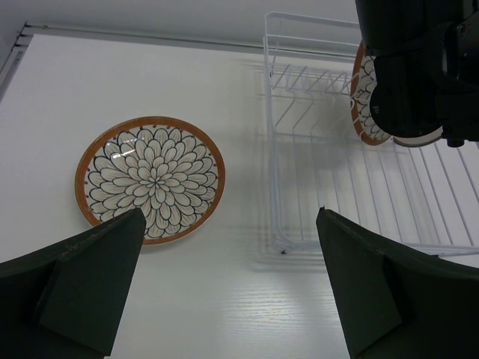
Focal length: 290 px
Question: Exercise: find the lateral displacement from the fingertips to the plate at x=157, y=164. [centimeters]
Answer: left 12.1 centimeters

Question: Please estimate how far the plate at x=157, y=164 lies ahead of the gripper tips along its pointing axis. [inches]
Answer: 8.9 inches

